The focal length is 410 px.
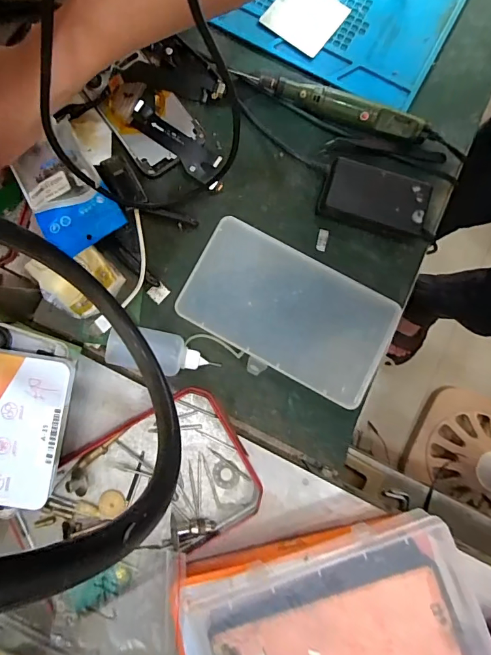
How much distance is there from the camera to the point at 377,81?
0.380 metres

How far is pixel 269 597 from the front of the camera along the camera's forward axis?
1.046 ft

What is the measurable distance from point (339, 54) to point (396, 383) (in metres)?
0.959

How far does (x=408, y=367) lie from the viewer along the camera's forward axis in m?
1.217

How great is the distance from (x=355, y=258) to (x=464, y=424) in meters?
0.933

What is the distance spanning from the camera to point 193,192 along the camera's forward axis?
360mm

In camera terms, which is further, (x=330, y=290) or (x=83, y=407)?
(x=330, y=290)

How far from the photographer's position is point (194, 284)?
353 mm

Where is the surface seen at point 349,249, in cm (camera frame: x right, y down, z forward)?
(9.1, -7.9, 38.8)

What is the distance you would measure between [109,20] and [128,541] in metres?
0.274

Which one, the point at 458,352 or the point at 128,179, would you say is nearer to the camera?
the point at 128,179

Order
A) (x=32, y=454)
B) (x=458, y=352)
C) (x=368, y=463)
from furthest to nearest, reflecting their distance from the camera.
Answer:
(x=458, y=352), (x=368, y=463), (x=32, y=454)

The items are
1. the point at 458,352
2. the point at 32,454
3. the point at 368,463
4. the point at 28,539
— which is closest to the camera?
the point at 32,454

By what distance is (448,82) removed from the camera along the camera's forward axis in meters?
0.389

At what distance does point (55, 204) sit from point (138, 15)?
167mm

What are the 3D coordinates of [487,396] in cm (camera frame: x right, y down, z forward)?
(59.4, 14.4, 120.6)

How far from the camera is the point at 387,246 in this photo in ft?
1.286

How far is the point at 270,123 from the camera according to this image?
1.206 feet

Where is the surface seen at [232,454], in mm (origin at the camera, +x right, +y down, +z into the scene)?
(-15, 93, 350)

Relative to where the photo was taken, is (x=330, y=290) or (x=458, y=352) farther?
(x=458, y=352)

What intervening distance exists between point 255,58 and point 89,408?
358 millimetres

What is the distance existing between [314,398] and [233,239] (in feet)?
0.498

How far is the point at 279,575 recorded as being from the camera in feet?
1.064
